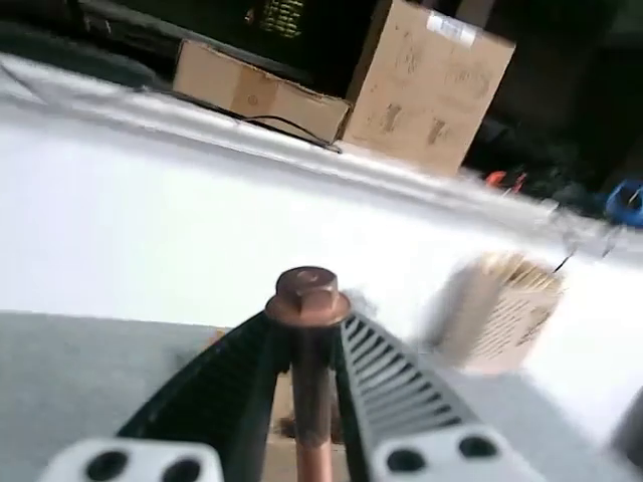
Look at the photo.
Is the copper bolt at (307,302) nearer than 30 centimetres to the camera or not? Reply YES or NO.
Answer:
YES.
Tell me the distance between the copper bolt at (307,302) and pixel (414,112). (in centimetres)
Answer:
I get 54.4 centimetres.
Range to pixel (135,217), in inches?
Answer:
About 19.8 inches.
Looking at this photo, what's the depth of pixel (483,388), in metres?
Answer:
0.689 metres or so.
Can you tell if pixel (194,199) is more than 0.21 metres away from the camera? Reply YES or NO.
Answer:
YES.
